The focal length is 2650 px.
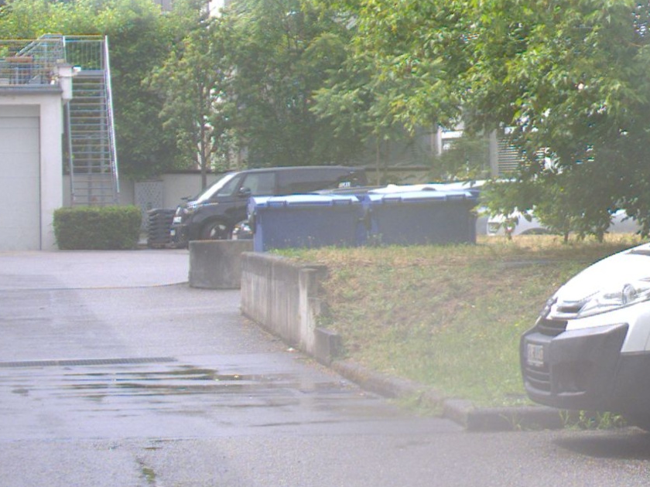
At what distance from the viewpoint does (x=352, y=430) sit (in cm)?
1584

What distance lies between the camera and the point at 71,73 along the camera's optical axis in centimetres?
6549

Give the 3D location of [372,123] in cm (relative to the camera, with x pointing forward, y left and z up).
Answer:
(7004, -125, 317)

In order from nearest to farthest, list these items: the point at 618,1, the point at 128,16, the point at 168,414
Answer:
the point at 168,414
the point at 618,1
the point at 128,16

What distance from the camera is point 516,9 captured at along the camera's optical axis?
21852mm

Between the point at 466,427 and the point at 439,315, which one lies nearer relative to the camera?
the point at 466,427

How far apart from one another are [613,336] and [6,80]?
170 feet

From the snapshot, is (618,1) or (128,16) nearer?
(618,1)

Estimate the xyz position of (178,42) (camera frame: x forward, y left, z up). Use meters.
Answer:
(77.55, 4.28, 5.83)

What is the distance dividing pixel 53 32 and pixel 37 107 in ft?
41.5

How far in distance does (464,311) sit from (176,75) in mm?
50269

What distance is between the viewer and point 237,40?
72357 mm

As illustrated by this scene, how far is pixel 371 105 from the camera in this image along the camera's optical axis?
7007 cm

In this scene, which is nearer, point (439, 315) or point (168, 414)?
point (168, 414)

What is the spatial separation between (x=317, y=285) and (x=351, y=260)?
1.49 ft

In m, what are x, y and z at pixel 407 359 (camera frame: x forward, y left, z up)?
(20.83, -0.64, -0.90)

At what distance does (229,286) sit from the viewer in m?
34.3

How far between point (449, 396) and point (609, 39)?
588cm

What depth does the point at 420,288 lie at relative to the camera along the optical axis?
23.4 meters

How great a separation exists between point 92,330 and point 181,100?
50559 mm

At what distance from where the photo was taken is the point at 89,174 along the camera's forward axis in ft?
252

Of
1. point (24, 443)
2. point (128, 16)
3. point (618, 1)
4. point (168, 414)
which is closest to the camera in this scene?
point (24, 443)

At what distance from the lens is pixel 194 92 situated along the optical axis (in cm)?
7196
